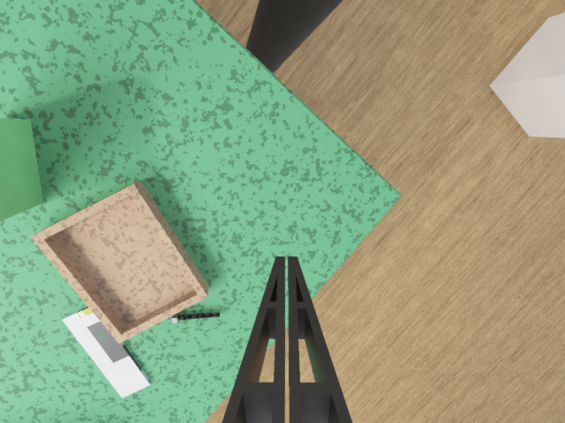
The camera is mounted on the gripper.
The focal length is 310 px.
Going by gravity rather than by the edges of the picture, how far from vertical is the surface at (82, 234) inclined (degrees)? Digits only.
90

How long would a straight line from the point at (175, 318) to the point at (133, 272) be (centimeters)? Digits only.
5.1

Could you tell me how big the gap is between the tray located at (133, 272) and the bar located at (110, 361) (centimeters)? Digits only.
0.5

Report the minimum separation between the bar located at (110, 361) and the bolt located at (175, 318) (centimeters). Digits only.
4.5

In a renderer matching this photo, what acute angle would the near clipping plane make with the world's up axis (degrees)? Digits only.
72

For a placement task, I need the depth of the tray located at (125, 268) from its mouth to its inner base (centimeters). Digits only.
1.1

